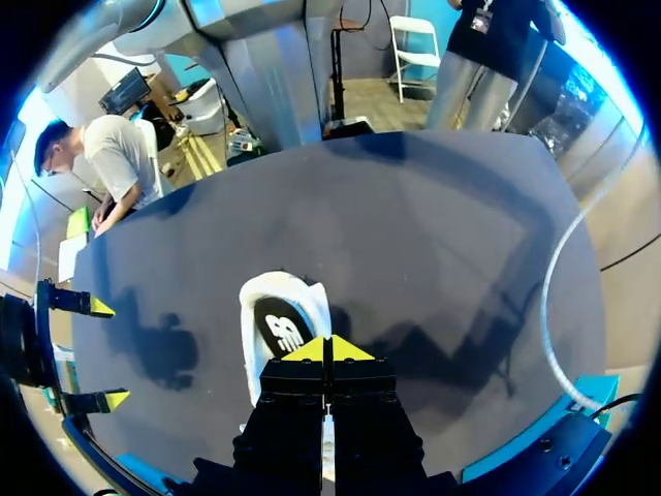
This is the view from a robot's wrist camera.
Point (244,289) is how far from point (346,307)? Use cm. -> 14.2 centimetres
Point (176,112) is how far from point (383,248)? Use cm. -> 279.6 centimetres
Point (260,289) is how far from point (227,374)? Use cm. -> 18.4 centimetres
